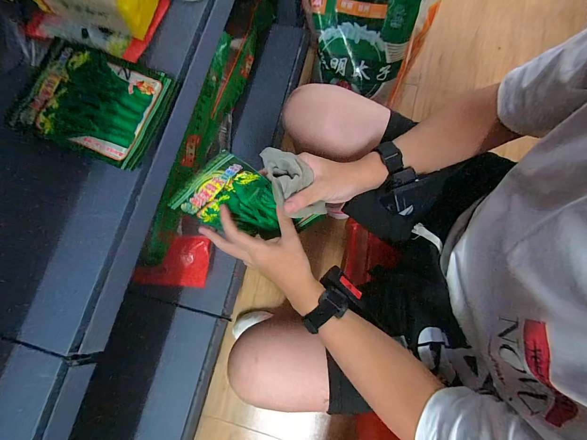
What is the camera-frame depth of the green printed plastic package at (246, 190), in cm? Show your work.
Edges: (168, 204), (325, 214)
True size parallel to the image plane: about 21.3 cm
Size in the image = sqrt((325 - 168)^2 + (214 - 204)^2) = 157 px
Focal length: about 280 px
Depth = focal length * true size / size in the image = 280 * 21.3 / 157 = 38.0 cm
